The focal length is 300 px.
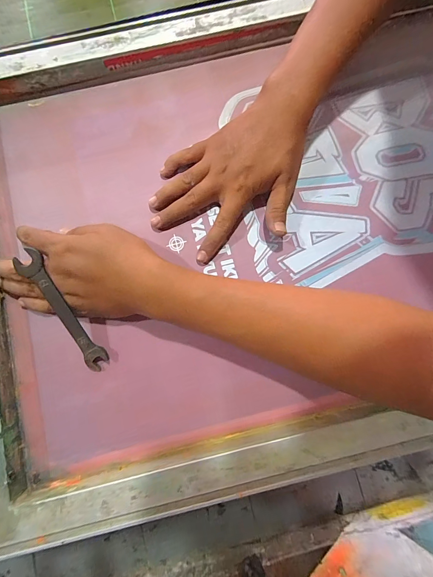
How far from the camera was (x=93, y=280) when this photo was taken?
0.252 metres

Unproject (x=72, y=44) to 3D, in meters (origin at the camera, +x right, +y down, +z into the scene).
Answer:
(-0.152, -0.257, 0.295)

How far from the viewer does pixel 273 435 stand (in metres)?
0.279

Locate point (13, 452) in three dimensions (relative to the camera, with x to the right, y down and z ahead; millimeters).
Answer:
(-176, 141, 256)

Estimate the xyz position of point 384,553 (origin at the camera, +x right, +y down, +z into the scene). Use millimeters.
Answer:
(484, 767, 940)

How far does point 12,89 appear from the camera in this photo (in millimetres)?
303

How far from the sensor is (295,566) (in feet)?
3.311

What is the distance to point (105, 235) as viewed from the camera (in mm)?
257

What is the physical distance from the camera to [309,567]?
0.988m

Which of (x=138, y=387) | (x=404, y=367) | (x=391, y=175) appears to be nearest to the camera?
(x=404, y=367)

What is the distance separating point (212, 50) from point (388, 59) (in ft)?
0.652

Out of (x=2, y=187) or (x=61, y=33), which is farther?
(x=61, y=33)

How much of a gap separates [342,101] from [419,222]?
0.154 meters

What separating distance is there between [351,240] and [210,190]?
151 mm

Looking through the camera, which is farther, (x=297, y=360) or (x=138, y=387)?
(x=138, y=387)

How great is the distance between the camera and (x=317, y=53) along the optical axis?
0.844 feet

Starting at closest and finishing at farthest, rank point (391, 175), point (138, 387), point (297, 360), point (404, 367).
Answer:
point (404, 367), point (297, 360), point (138, 387), point (391, 175)

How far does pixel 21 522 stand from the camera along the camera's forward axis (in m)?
0.241

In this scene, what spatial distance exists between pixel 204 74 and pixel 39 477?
44.0cm

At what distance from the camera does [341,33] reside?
0.829ft

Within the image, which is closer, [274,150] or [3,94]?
[274,150]

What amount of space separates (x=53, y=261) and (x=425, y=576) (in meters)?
1.193

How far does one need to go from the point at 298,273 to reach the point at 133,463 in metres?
0.234
